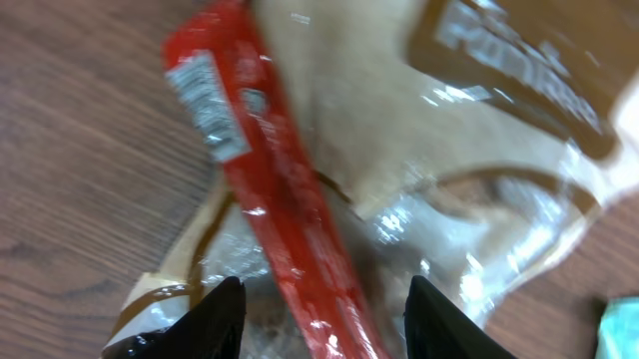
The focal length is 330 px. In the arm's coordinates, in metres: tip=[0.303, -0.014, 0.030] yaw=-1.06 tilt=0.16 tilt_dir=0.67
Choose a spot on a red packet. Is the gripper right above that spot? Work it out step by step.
Red packet: pixel (221, 74)
Where the gripper would land: (319, 274)
Gap right in the image ≈ -0.028 m
Gap up in the image ≈ 0.062 m
Image right, in the arm's axes = (cos(yaw), sin(yaw)) = (cos(-1.06), sin(-1.06)) = (0.489, -0.872)
Image up, in the arm's axes = (-sin(yaw), cos(yaw)) = (0.872, 0.489)
Move = gap right × image right + gap up × image up = -0.028 × (0.489, -0.872) + 0.062 × (0.872, 0.489) = (0.040, 0.055) m
Target = tip + move = (0.303, -0.014) + (0.040, 0.055) = (0.343, 0.041) m
Length of the move = √(0.040² + 0.055²) = 0.068 m
Lined up (within 0.02 m)? 0.068 ≥ 0.02, so no
